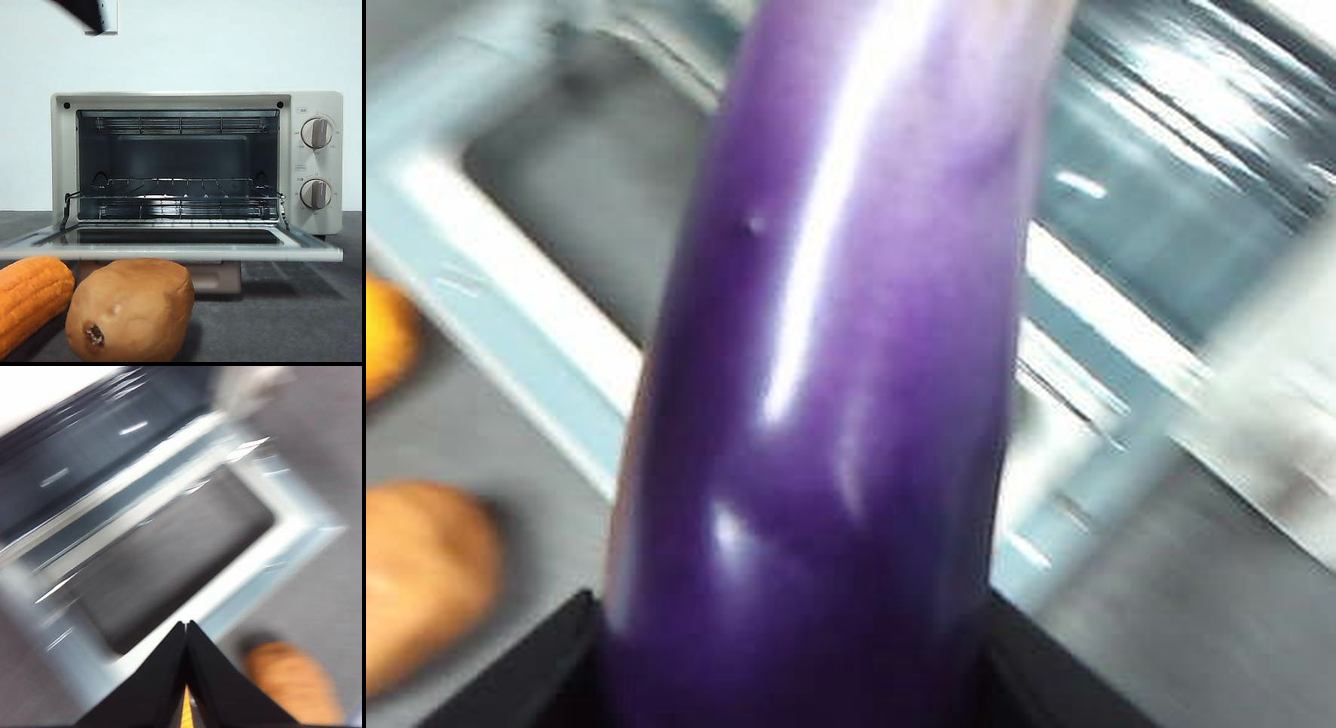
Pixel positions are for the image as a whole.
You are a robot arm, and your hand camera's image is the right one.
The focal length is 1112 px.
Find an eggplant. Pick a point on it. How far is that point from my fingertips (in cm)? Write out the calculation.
Where the fingertips would meet: pixel (782, 620), depth ~ 12.3 cm
Eggplant: pixel (864, 259), depth ~ 9.3 cm
Forward = object depth - fingertip depth = 9.3 - 12.3 = -3.0 cm
Right of the fingertips ~ 0.7 cm
Down from the fingertips ~ -3.8 cm
Total distance = sqrt(forward**2 + right**2 + down**2) = sqrt((-3.0)**2 + 0.7**2 + (-3.8)**2) = 4.9 cm
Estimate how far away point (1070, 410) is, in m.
0.41
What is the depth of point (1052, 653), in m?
0.10
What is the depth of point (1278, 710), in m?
0.38
